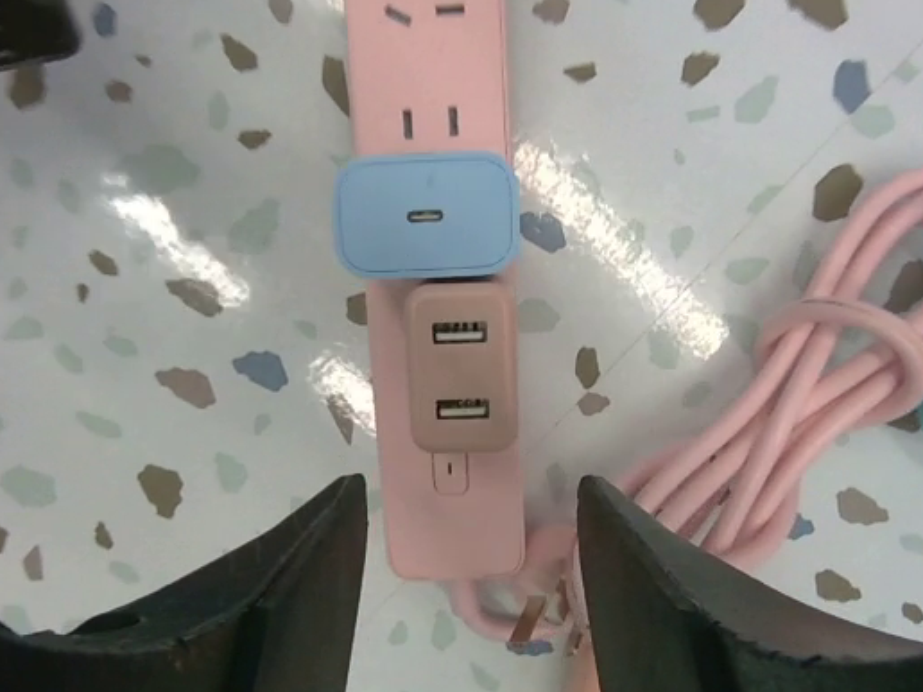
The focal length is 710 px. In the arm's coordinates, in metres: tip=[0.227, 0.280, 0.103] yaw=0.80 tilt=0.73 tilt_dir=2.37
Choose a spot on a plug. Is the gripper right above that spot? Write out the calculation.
Plug: pixel (459, 321)
Where the gripper would land: (472, 421)
Offset right in the image ≈ -0.002 m
Offset up in the image ≈ 0.035 m
Image right, in the arm's axes = (cos(yaw), sin(yaw)) = (cos(0.80), sin(0.80)) = (0.697, 0.717)
Image up, in the arm's axes = (-sin(yaw), cos(yaw)) = (-0.717, 0.697)
Move = offset right · image right + offset up · image up = -0.002 · (0.697, 0.717) + 0.035 · (-0.717, 0.697) = (-0.026, 0.023) m
New position = tip + move = (0.227, 0.280) + (-0.026, 0.023) = (0.201, 0.303) m
Distance to move = √((-0.026)² + 0.023²) = 0.035 m
Lined up (within 0.02 m)? 0.035 ≥ 0.02, so no
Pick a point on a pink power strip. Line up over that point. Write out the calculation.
Pink power strip: pixel (423, 29)
Where the gripper would land: (472, 421)
Offset right in the image ≈ -0.012 m
Offset up in the image ≈ 0.113 m
Image right, in the arm's axes = (cos(yaw), sin(yaw)) = (cos(0.80), sin(0.80)) = (0.697, 0.717)
Image up, in the arm's axes = (-sin(yaw), cos(yaw)) = (-0.717, 0.697)
Move = offset right · image right + offset up · image up = -0.012 · (0.697, 0.717) + 0.113 · (-0.717, 0.697) = (-0.089, 0.070) m
New position = tip + move = (0.227, 0.280) + (-0.089, 0.070) = (0.138, 0.350) m
Distance to move = √((-0.089)² + 0.070²) = 0.113 m
Already lined up (within 0.02 m)? 0.113 ≥ 0.02, so no
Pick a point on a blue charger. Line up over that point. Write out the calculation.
Blue charger: pixel (420, 214)
Where the gripper would land: (472, 421)
Offset right in the image ≈ -0.010 m
Offset up in the image ≈ 0.060 m
Image right, in the arm's axes = (cos(yaw), sin(yaw)) = (cos(0.80), sin(0.80)) = (0.697, 0.717)
Image up, in the arm's axes = (-sin(yaw), cos(yaw)) = (-0.717, 0.697)
Move = offset right · image right + offset up · image up = -0.010 · (0.697, 0.717) + 0.060 · (-0.717, 0.697) = (-0.050, 0.035) m
New position = tip + move = (0.227, 0.280) + (-0.050, 0.035) = (0.177, 0.315) m
Distance to move = √((-0.050)² + 0.035²) = 0.061 m
Already lined up (within 0.02 m)? 0.061 ≥ 0.02, so no
